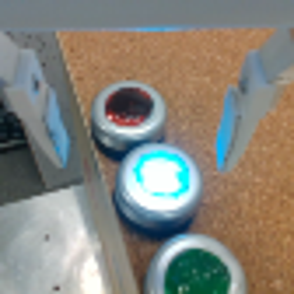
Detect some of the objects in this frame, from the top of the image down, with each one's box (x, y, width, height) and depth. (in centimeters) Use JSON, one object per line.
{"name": "glowing blue button light", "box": [133, 150, 56, 50], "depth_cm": 27.5}
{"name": "green round button", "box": [164, 248, 67, 46], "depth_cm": 23.9}

